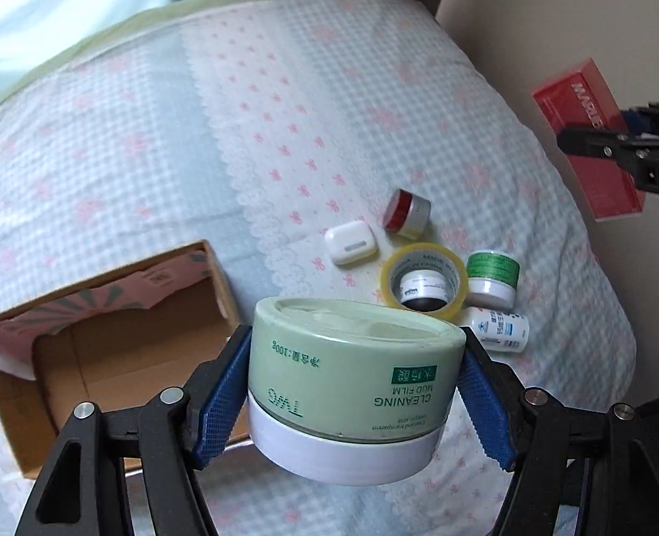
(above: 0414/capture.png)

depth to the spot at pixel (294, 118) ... 0.418m
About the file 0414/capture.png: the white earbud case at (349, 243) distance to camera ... 0.377m
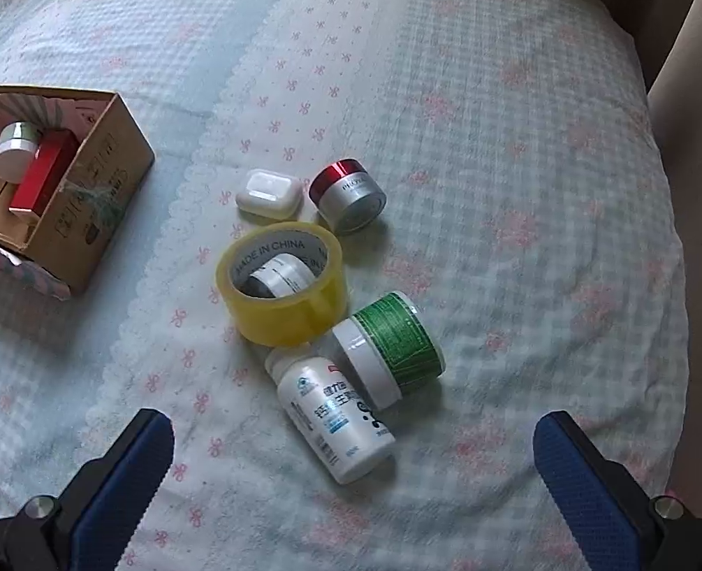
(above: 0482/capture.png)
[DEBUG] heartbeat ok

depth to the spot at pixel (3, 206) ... 0.399m
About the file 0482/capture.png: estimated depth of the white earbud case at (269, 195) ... 0.368m
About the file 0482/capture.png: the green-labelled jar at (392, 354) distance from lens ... 0.270m
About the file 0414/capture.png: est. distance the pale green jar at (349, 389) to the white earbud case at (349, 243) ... 0.311m
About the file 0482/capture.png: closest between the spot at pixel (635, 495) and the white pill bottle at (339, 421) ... the spot at pixel (635, 495)
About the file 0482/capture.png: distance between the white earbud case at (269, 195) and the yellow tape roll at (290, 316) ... 0.133m
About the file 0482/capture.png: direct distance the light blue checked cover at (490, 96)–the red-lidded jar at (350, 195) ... 0.226m
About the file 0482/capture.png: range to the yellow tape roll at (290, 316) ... 0.286m
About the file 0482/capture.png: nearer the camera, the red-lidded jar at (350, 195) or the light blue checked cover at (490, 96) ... the red-lidded jar
